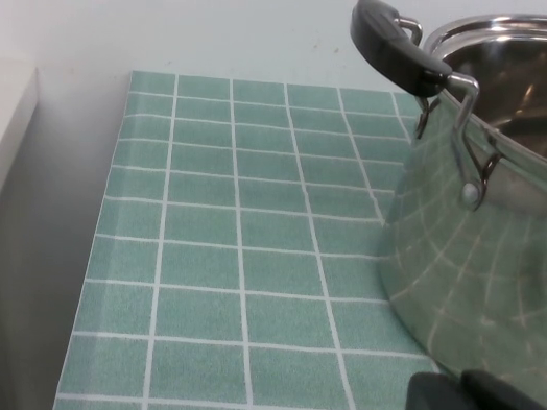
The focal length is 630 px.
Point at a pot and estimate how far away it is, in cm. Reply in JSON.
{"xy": [465, 244], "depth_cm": 28.6}
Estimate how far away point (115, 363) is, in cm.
30.2
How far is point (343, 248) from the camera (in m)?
0.391
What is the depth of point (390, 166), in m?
0.475
